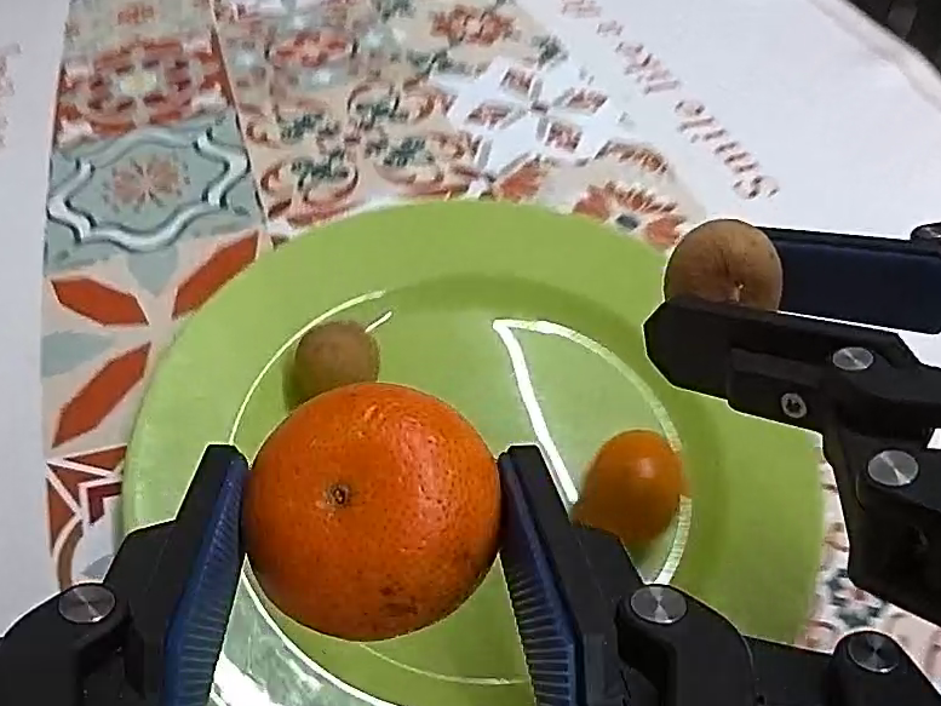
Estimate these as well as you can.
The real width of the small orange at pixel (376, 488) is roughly 1.4 in.
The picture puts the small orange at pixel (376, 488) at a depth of 3.8 in.
